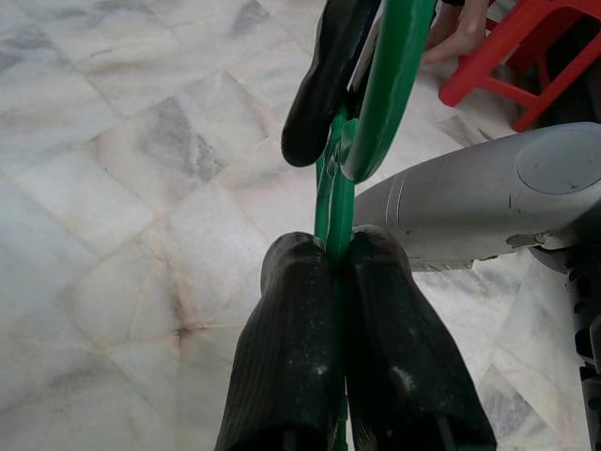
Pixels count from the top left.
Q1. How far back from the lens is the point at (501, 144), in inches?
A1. about 10.5 inches

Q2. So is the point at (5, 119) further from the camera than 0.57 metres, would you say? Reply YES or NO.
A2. YES

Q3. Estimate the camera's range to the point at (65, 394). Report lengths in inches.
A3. about 26.2 inches

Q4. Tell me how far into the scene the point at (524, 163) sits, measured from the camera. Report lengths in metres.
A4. about 0.250 metres

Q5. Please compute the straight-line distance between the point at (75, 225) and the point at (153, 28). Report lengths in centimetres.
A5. about 59.7 centimetres

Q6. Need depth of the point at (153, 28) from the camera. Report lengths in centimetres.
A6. about 103.7 centimetres

